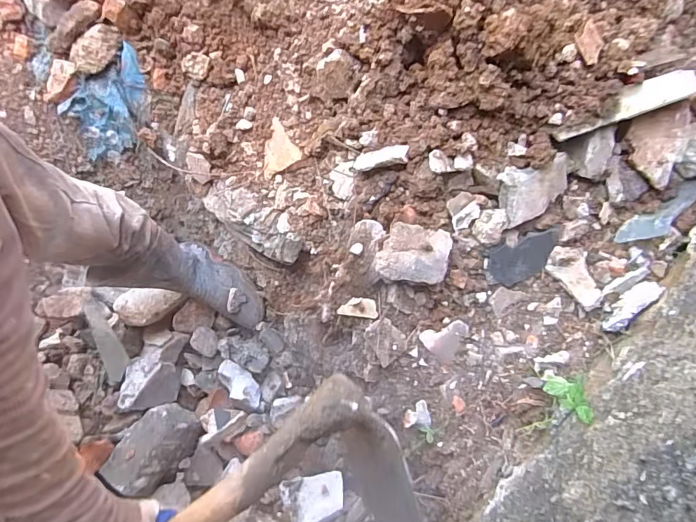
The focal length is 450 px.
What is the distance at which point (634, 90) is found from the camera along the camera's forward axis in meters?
0.672

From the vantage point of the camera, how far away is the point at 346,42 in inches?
28.96

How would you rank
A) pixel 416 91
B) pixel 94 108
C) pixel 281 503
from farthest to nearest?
pixel 94 108 > pixel 281 503 > pixel 416 91

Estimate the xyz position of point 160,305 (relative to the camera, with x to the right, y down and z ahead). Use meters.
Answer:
(-0.423, 0.100, 1.006)

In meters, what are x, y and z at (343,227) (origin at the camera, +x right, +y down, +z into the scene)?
(-0.007, -0.061, 0.796)

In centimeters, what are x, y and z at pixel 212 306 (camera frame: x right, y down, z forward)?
(-30.5, 10.2, 100.5)

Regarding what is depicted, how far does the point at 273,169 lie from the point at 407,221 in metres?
0.289

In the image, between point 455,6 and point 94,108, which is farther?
point 94,108

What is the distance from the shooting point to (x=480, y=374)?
73.4 centimetres

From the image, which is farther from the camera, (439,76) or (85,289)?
(85,289)

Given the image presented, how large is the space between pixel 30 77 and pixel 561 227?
110.2 cm

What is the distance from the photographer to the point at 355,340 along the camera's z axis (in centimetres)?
79.8

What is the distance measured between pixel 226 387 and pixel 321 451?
0.246 metres

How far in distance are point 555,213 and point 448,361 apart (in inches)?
12.27

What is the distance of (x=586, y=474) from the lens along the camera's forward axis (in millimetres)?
465

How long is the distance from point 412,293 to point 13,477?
559 mm

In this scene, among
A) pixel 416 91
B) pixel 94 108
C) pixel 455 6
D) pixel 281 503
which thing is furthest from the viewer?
pixel 94 108

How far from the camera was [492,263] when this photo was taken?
2.399 ft

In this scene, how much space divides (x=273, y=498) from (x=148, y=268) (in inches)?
19.14

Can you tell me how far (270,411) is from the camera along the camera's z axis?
0.947m

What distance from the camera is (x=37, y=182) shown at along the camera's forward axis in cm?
55.3

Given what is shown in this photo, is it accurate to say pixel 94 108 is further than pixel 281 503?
Yes

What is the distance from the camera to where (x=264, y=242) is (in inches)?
33.65
